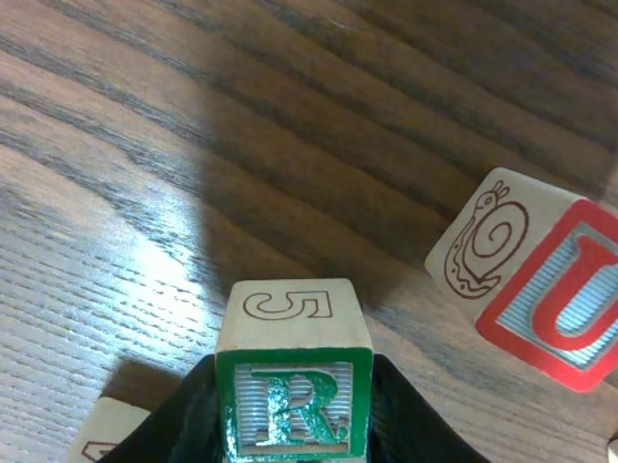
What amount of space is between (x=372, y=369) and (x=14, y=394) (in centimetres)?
10.3

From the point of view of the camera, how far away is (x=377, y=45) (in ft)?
0.297

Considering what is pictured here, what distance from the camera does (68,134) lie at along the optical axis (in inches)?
3.66

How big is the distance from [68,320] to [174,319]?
0.028 m

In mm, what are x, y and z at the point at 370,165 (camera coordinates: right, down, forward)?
(14, -15, 99)

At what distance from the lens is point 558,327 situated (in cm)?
7.9

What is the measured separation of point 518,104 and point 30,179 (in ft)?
0.375

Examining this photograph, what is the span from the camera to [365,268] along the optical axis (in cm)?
10.7

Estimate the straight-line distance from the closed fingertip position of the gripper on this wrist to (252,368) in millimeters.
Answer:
19

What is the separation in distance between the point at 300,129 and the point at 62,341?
85mm

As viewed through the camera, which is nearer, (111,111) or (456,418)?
(111,111)

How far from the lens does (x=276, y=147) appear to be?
96 mm

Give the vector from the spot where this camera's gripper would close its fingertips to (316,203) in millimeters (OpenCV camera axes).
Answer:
(8, -40, 6)

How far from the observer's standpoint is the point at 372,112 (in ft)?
0.311

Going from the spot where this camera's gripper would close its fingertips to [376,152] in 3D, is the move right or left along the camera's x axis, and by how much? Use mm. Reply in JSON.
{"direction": "right", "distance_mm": 21}

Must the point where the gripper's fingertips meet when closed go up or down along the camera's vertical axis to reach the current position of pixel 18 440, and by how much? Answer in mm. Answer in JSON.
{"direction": "down", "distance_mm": 29}

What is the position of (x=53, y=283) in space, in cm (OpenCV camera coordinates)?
(-6.6, 1.3, 10.4)

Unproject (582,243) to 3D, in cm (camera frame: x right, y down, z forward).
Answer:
(4.7, 0.2, 7.5)

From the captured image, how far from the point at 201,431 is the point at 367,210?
0.197 ft

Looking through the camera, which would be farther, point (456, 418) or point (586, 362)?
point (456, 418)

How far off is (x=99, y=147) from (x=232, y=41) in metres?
0.039

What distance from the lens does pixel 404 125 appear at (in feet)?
0.315

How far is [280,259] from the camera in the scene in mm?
105

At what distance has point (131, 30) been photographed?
8.7 centimetres
